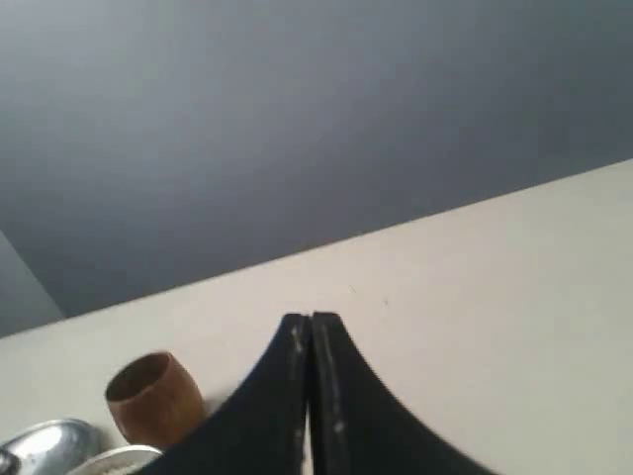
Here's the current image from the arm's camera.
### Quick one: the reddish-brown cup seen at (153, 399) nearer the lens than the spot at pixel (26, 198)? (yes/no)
yes

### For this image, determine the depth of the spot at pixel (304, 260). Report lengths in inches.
approximately 28.2 in

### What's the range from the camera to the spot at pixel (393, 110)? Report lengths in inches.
approximately 34.5 in

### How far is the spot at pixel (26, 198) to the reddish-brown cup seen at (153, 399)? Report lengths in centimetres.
approximately 78.2 cm

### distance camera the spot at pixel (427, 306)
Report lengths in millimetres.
approximately 510 mm

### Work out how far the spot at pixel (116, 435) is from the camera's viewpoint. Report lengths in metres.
approximately 0.516 m

